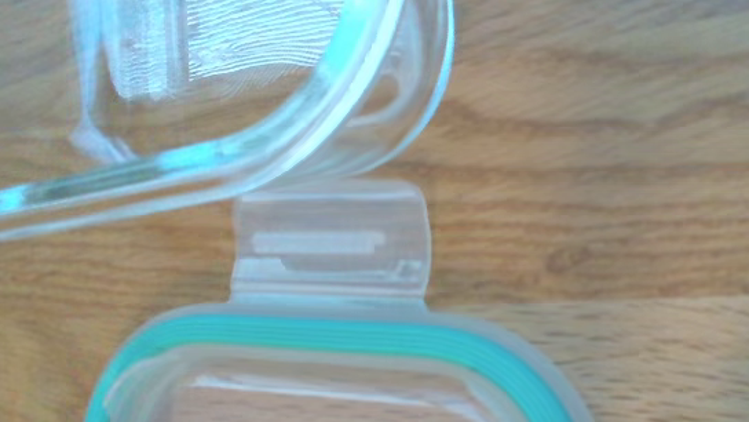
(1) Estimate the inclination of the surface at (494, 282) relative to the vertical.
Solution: 90°
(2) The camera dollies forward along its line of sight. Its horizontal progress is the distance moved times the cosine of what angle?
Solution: 59°
